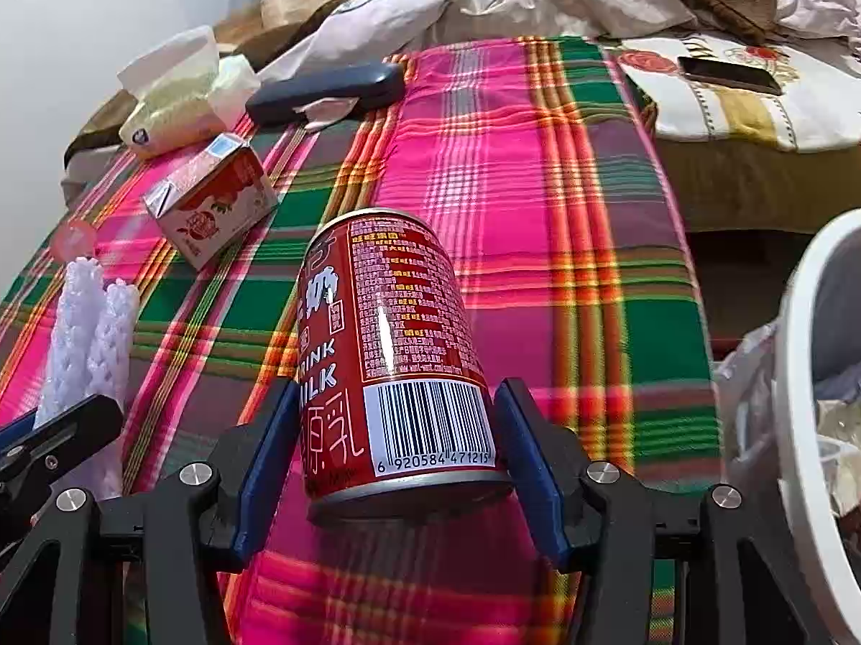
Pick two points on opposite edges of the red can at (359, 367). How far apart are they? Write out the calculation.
Physical span ≈ 4.4 cm
Edge pixels: (297, 375), (474, 353)
Apparent span = √((474 − 297)² + (375 − 353)²) = 178 px
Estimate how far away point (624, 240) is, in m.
0.18
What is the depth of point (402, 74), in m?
0.32
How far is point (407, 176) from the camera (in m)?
0.26
